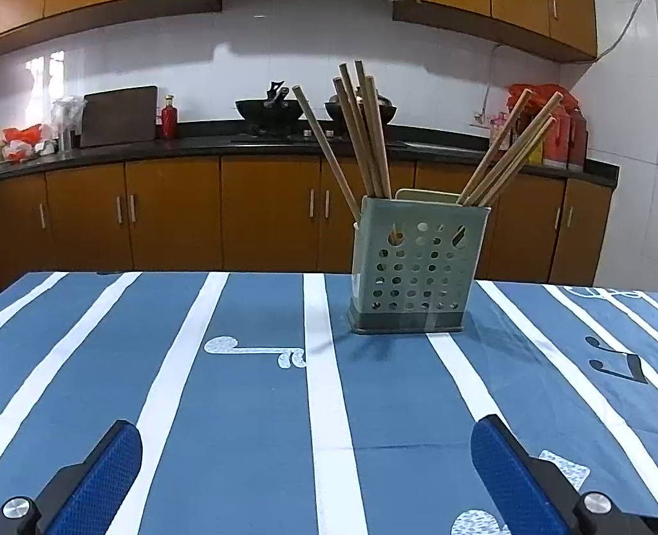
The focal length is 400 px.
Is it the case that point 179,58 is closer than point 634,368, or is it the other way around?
point 634,368

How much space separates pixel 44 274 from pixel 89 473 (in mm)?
585

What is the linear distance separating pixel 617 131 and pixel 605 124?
0.102 meters

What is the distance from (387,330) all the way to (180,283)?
0.919 feet

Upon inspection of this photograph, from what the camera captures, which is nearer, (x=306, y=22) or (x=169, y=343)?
(x=169, y=343)

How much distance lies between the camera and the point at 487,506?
207 millimetres

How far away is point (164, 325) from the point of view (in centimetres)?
40.4

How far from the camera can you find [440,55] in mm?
1925

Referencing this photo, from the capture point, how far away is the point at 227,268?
1.574 metres

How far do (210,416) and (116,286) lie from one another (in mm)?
303

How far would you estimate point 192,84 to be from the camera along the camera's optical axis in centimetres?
180.4

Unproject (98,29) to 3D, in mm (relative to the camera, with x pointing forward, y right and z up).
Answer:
(1598, -1198, 1324)

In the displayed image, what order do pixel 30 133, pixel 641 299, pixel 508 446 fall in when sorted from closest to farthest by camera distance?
pixel 508 446 < pixel 641 299 < pixel 30 133

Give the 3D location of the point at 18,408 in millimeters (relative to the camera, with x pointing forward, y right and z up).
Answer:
(243, -261, -112)

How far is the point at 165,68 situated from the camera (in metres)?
1.749

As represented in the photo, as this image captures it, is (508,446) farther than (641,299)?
No

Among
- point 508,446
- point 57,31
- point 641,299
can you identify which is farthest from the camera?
point 57,31

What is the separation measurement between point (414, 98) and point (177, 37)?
1291 mm

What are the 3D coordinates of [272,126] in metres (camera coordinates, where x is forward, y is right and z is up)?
(1.633, -0.235, 0.610)

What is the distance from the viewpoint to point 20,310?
0.398 m

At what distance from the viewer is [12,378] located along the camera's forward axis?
27.6 centimetres

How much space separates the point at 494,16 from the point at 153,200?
5.844 ft

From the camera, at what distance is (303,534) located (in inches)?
7.38
